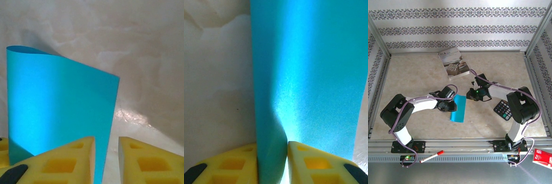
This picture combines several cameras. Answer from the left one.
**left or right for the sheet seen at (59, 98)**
My answer: left.

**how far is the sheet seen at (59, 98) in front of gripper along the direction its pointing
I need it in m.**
Looks like 0.05 m.

